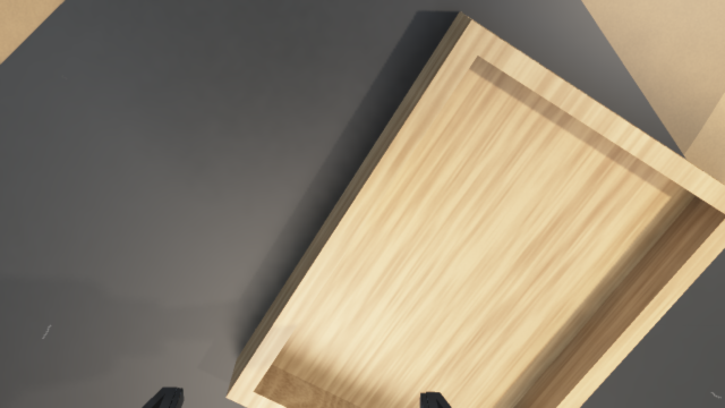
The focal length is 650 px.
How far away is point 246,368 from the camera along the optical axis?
22.5 centimetres

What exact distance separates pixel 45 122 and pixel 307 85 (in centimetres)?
8.7

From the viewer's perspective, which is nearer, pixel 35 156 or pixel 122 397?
pixel 35 156

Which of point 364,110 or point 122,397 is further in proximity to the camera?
point 122,397

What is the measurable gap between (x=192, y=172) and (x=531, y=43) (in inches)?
4.68

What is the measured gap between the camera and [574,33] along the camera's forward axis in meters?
0.205

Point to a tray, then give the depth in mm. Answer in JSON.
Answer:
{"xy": [486, 248], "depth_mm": 230}

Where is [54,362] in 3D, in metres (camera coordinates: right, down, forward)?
(-0.117, 0.060, 0.250)

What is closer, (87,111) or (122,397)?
(87,111)

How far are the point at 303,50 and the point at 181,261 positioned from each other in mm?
87

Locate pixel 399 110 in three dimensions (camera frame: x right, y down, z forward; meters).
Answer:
(0.012, -0.030, 0.209)

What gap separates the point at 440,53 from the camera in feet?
0.645

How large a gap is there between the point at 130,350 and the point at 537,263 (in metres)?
0.155

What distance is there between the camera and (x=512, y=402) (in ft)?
0.838

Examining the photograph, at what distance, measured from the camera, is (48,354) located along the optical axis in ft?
0.815

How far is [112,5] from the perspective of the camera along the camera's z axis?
0.200 meters

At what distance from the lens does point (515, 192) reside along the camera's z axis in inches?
8.72

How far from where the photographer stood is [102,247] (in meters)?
0.231
